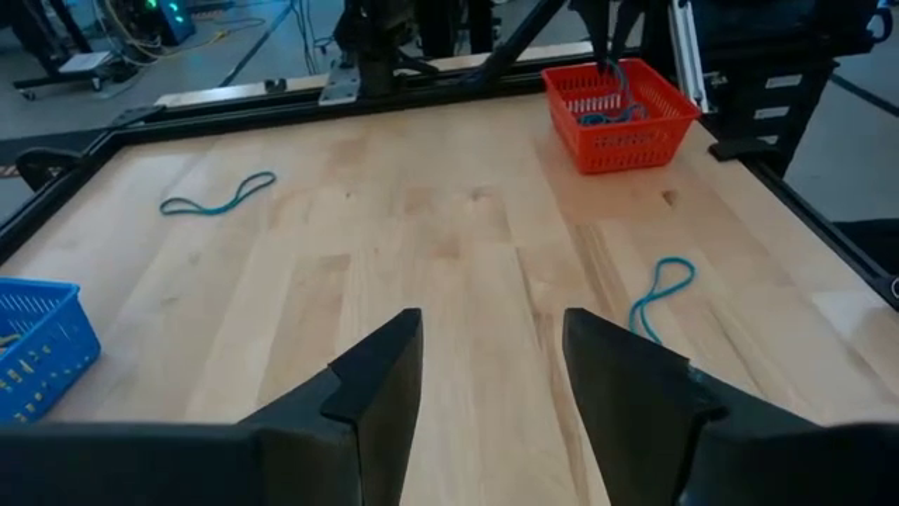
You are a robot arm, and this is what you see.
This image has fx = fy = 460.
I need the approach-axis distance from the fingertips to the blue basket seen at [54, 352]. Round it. 16 cm ahead.
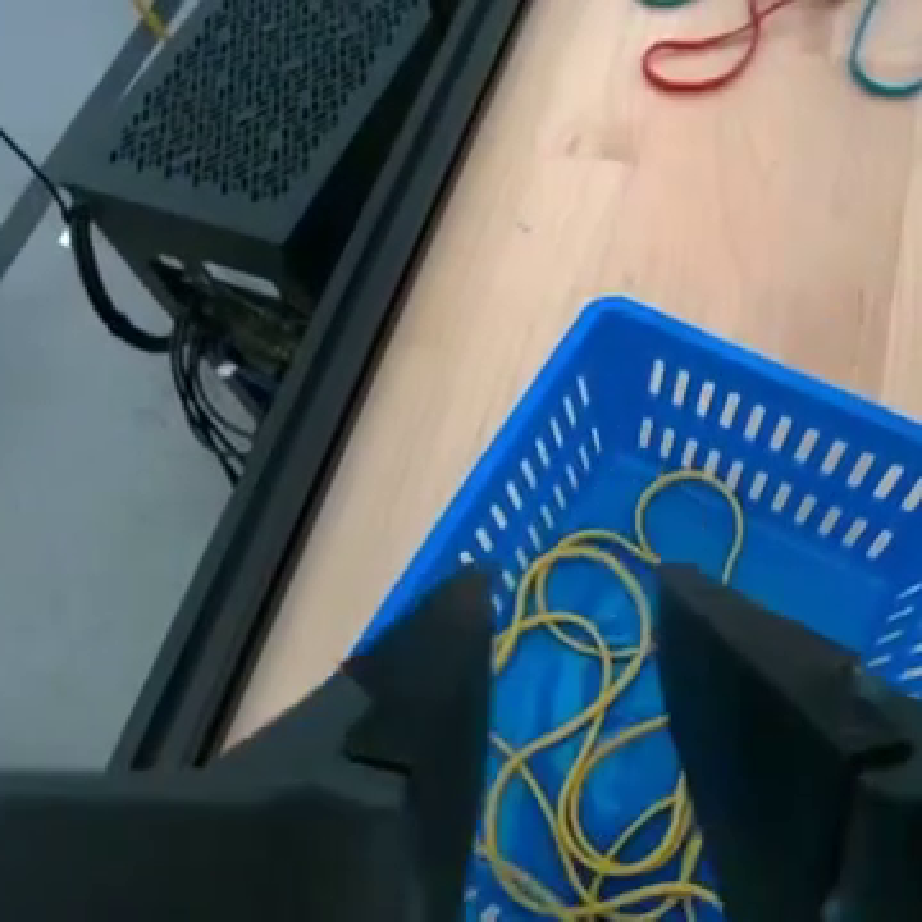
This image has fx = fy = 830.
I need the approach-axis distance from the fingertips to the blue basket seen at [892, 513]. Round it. 10 cm ahead.
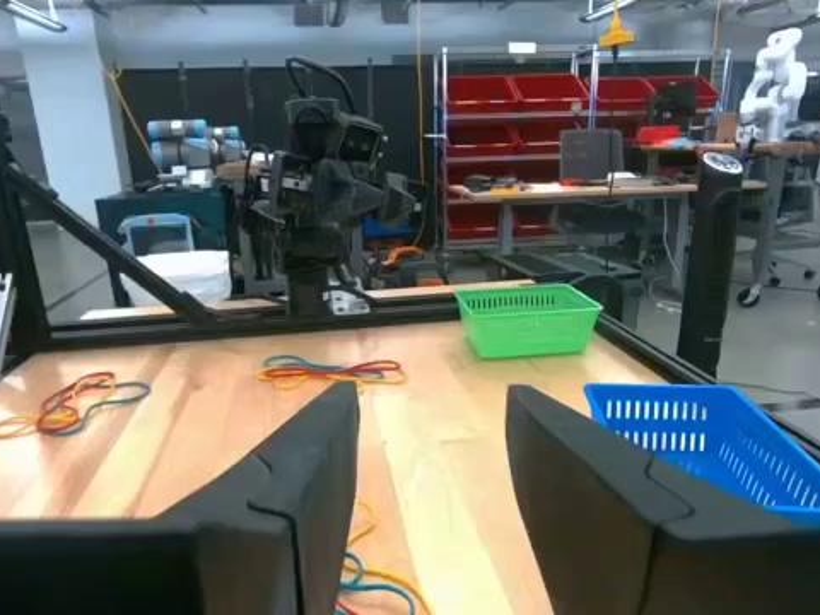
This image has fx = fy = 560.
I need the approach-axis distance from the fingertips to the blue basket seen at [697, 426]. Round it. 27 cm ahead.
